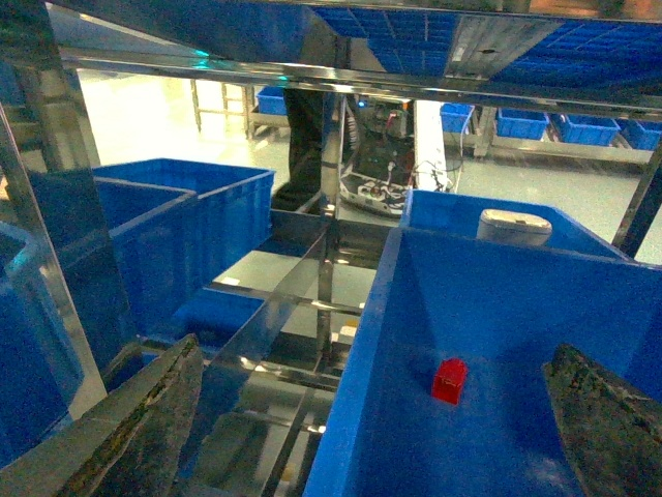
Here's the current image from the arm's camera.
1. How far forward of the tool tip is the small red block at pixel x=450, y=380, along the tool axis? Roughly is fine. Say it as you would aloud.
twenty-seven centimetres
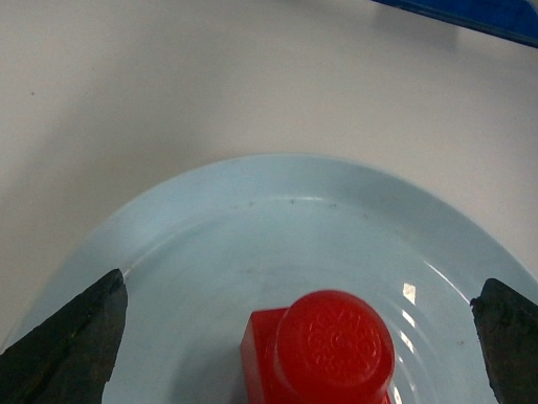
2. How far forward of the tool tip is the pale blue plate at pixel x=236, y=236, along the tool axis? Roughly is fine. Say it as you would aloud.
six centimetres
